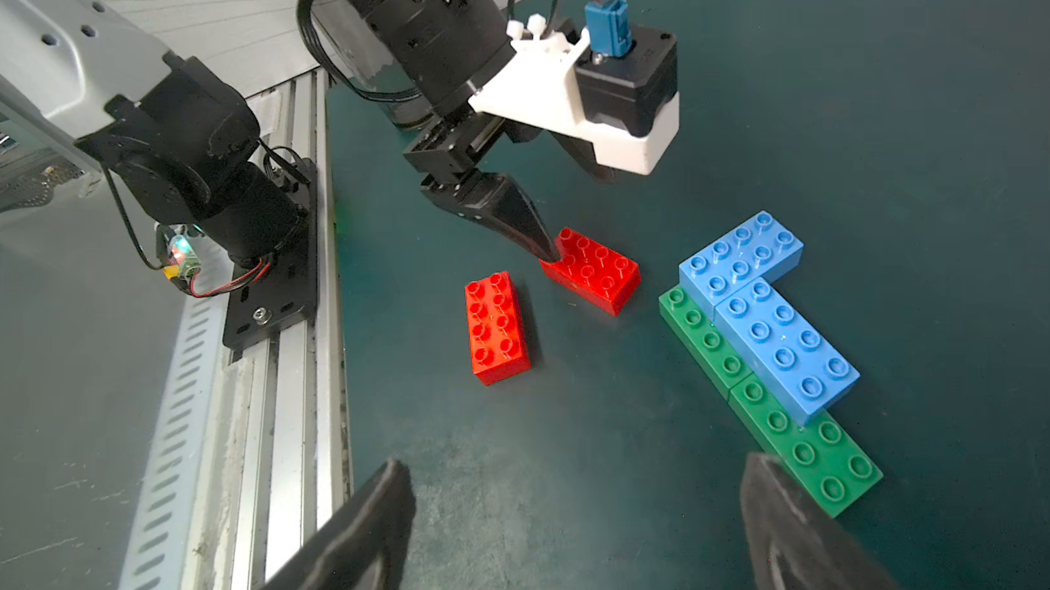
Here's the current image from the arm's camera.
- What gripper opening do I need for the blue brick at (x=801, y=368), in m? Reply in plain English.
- Side to side, the width of the blue brick at (x=801, y=368) is about 0.036 metres.
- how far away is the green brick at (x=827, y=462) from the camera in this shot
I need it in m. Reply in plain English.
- The green brick at (x=827, y=462) has a depth from the camera of 0.210 metres.
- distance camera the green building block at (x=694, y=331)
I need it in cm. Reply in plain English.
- The green building block at (x=694, y=331) lies at roughly 25.7 centimetres from the camera.
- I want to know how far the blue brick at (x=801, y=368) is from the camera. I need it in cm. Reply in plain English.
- From where the picture was taken, the blue brick at (x=801, y=368) is about 21.5 centimetres away.
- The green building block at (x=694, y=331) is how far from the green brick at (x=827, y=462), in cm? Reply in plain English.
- As the crow flies, the green brick at (x=827, y=462) to the green building block at (x=694, y=331) is 8.5 centimetres.
